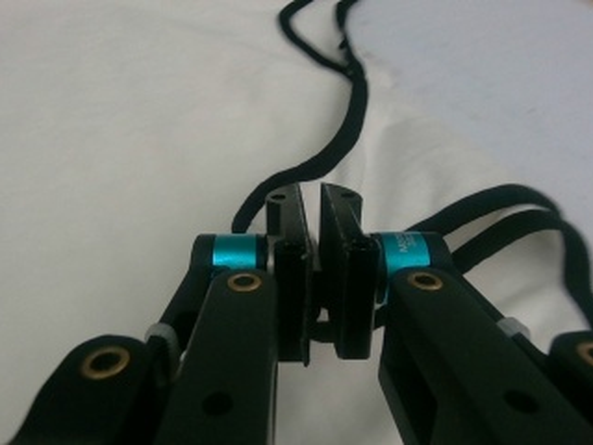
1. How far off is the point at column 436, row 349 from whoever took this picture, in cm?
around 5.9 cm
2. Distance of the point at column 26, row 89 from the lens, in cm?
around 19.2 cm
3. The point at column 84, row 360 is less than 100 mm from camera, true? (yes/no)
yes
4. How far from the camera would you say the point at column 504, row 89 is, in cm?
around 25.1 cm
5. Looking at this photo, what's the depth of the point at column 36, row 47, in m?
around 0.216 m
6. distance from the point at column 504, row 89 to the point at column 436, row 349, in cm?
around 24.1 cm
